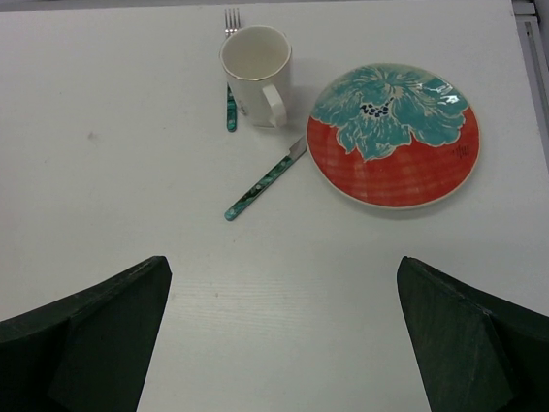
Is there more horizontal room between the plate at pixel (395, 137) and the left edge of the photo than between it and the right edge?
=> yes
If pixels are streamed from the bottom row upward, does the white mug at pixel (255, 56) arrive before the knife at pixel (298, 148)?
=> no
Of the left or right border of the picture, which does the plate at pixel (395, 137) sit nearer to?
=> right
